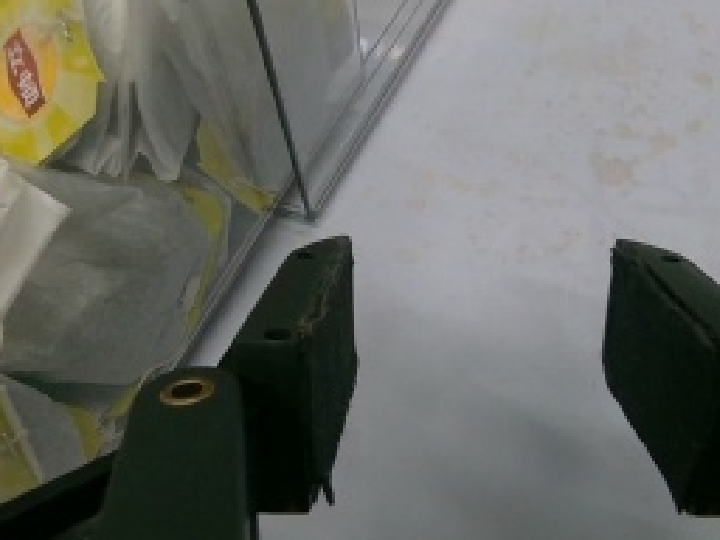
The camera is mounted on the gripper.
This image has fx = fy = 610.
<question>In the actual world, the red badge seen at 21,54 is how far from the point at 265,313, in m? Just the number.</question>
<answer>0.062</answer>
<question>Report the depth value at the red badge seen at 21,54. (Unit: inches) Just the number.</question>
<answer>4.1</answer>
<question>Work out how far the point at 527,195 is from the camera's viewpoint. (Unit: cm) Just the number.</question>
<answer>15.3</answer>
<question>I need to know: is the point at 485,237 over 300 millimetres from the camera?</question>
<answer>no</answer>
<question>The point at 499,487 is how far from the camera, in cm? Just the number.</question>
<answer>11.3</answer>
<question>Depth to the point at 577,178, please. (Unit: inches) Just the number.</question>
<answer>6.1</answer>
